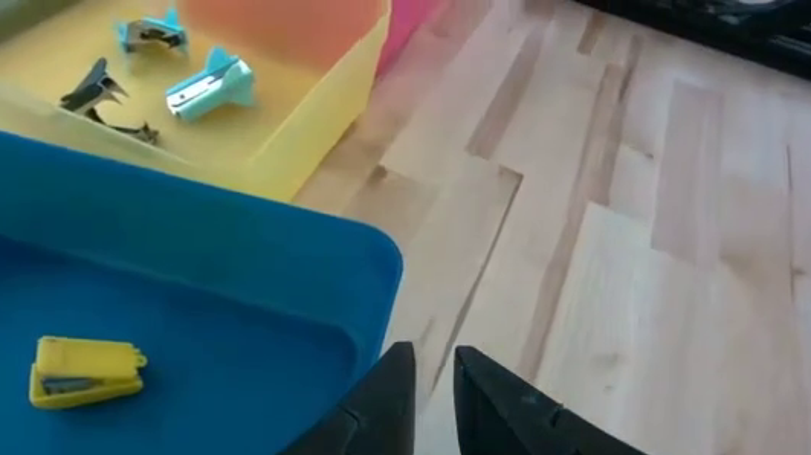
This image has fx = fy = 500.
the yellow stapler_width	2.5 centimetres
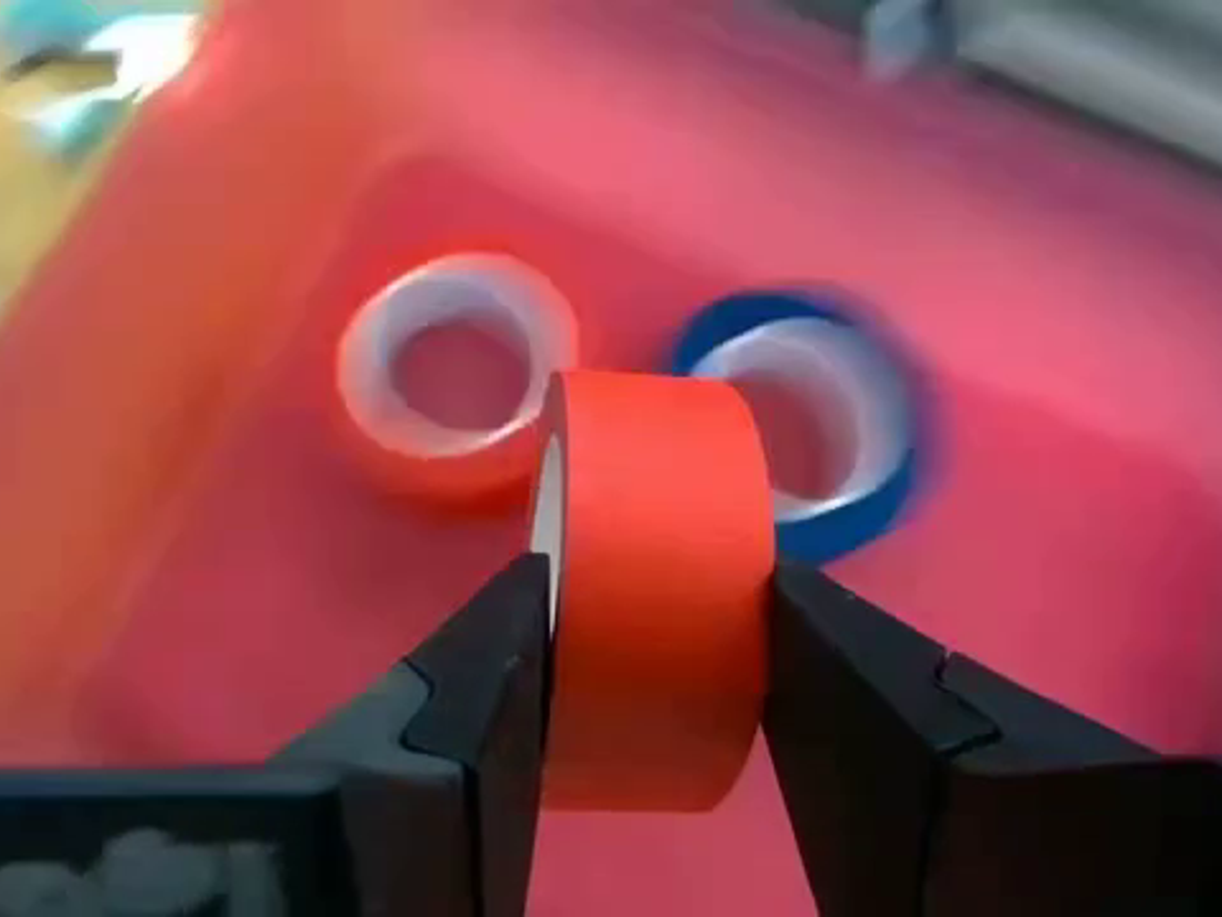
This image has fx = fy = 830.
the red tape roll @ 650,487_width	2.4 centimetres
